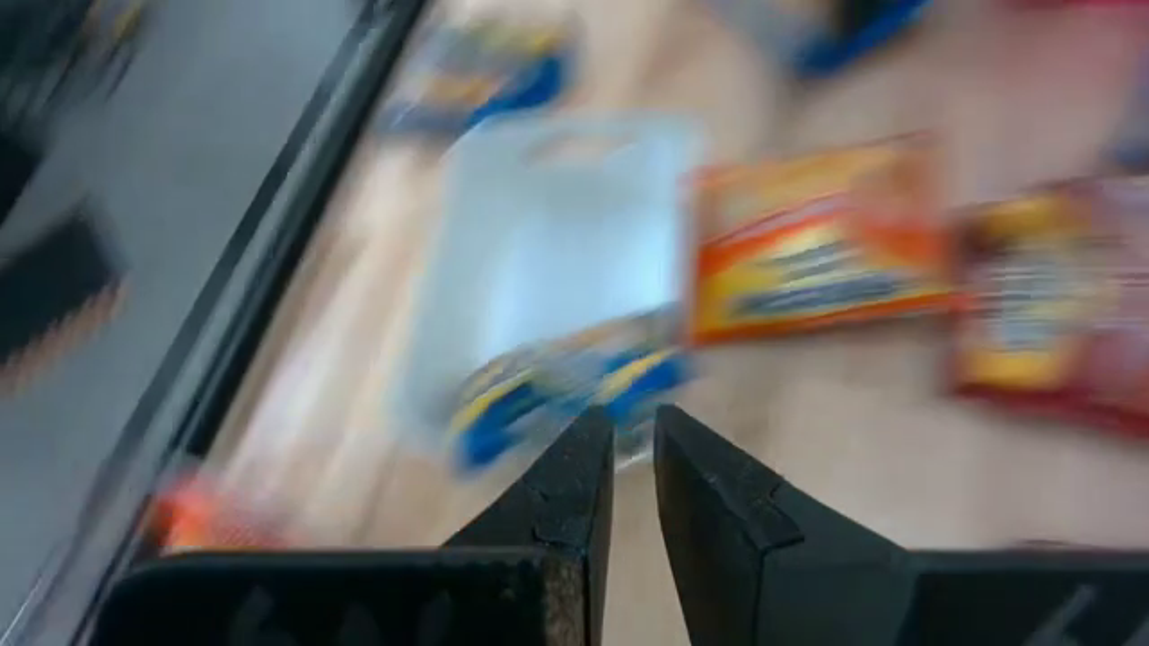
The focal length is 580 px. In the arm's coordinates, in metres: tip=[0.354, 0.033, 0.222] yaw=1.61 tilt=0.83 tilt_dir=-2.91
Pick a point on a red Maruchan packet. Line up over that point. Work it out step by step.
Red Maruchan packet: at (1051, 320)
Spot straight below the gripper: (690, 549)
Error right in the picture ≈ 0.185 m
Error up in the picture ≈ 0.096 m
Picture right, in the arm's axes = (cos(yaw), sin(yaw)) = (cos(1.61), sin(1.61)) = (-0.039, 0.999)
Picture up, in the arm's axes = (-sin(yaw), cos(yaw)) = (-0.999, -0.039)
Move = error right * picture right + error up * picture up = 0.185 * (-0.039, 0.999) + 0.096 * (-0.999, -0.039) = (-0.103, 0.181) m
Target = tip + move = (0.354, 0.033) + (-0.103, 0.181) = (0.251, 0.214) m
Distance to move = sqrt((-0.103)^2 + 0.181^2) = 0.208 m
Lined up before moving (within 0.02 m)? 0.208 >= 0.02, so no
